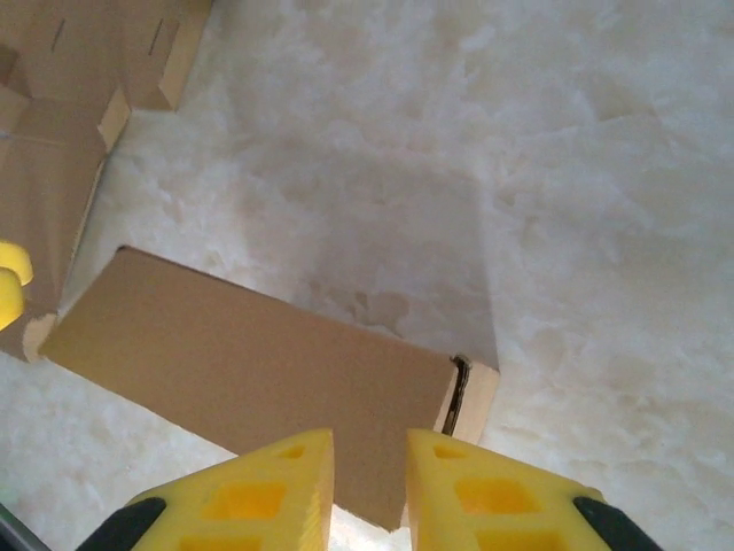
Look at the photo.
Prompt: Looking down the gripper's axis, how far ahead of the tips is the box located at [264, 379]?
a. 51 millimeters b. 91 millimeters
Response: a

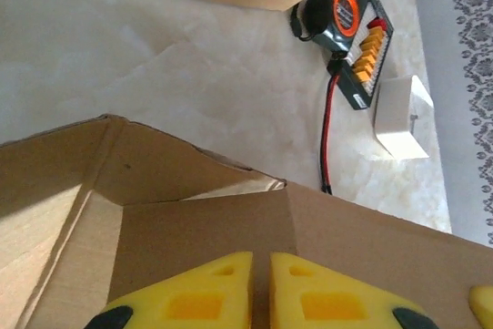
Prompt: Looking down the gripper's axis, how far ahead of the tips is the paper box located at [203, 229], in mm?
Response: 13 millimeters

